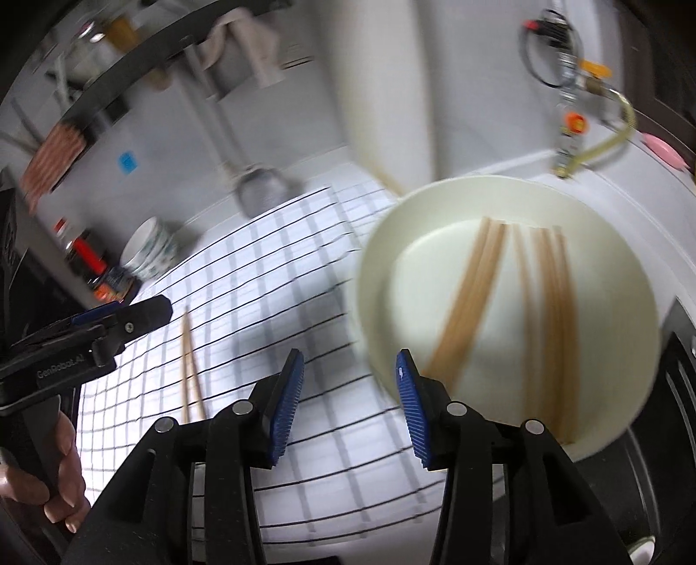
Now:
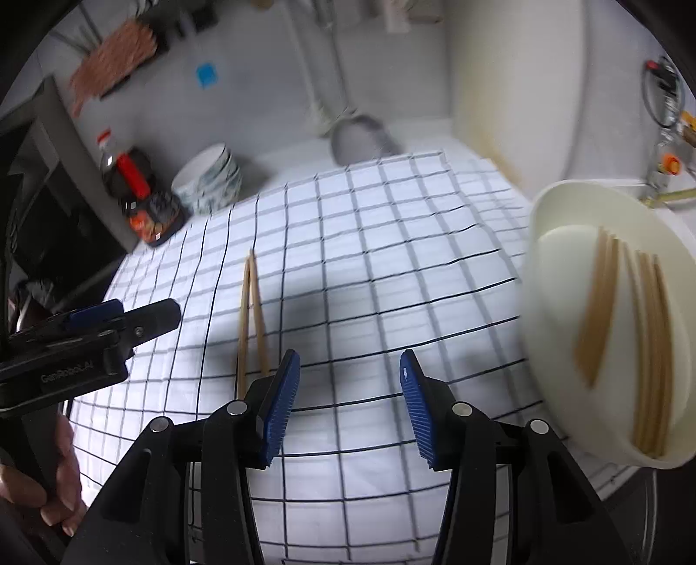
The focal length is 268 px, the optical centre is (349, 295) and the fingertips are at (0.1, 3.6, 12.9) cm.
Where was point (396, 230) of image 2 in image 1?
[288, 270]
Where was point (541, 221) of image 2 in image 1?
[405, 233]
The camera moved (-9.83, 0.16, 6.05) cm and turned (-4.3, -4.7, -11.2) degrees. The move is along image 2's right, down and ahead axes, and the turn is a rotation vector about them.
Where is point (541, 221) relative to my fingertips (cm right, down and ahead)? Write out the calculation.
In image 1: (405, 233)
Lens distortion: too large to triangulate
Estimated depth ≈ 20.4 cm
Right of the camera ≈ 18.8 cm
Down from the camera ≈ -7.3 cm
From the fingertips = (right, down, depth) - fingertips = (18.8, -7.3, 20.4) - (0.1, 3.6, 12.9) = (18.7, -10.9, 7.5) cm
Between the fingers? no
